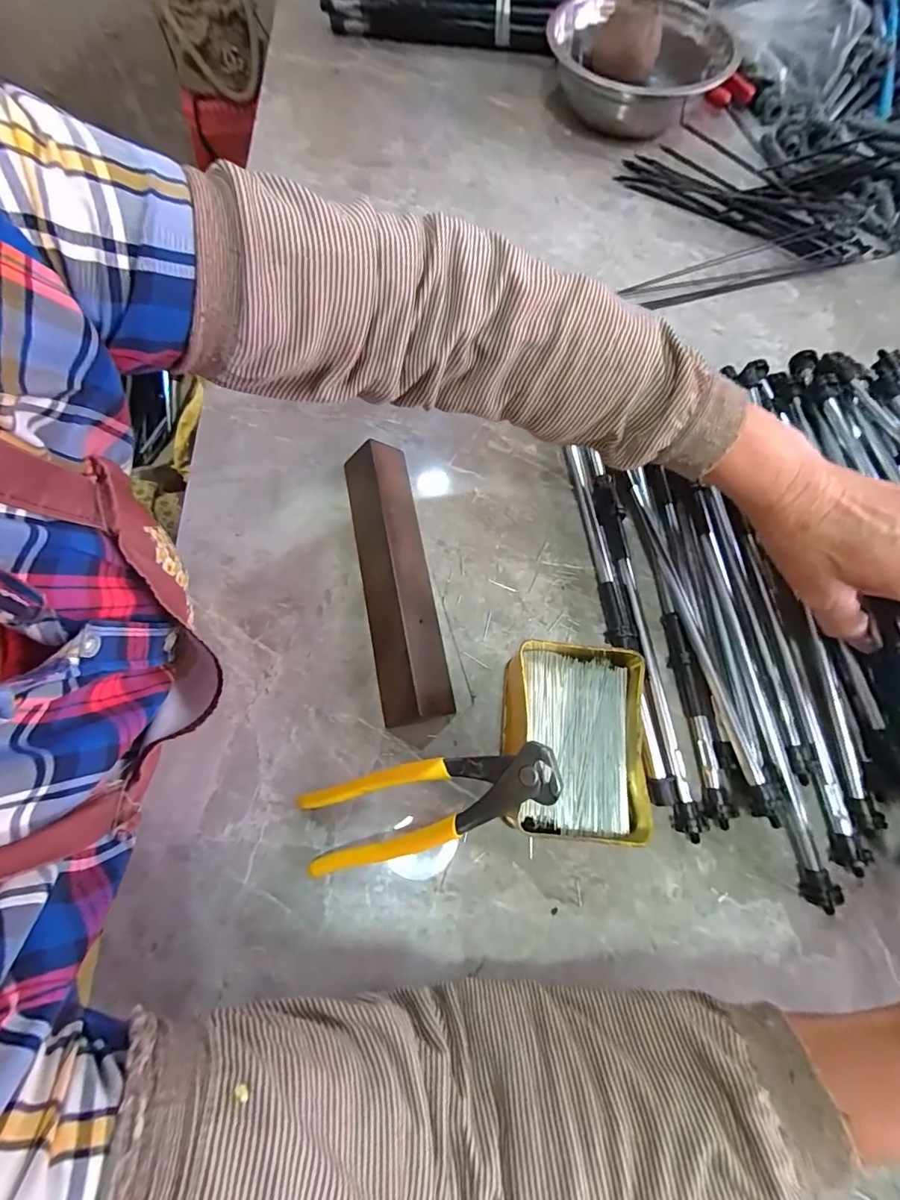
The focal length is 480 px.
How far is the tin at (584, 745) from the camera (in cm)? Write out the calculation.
Edge pixels: (573, 644), (573, 838)
Actual span ≈ 12.2 cm
Span in pixels = 838 - 644 = 194 px
Distance from the camera = focal length * actual span / span in pixels = 480 * 12.2 / 194 = 30.2 cm
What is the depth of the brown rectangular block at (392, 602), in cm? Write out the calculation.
Edge pixels: (369, 440), (421, 724)
Actual span ≈ 21.4 cm
Span in pixels = sqrt((421 - 369)^2 + (724 - 440)^2) = 289 px
Distance from the camera = focal length * actual span / span in pixels = 480 * 21.4 / 289 = 35.5 cm
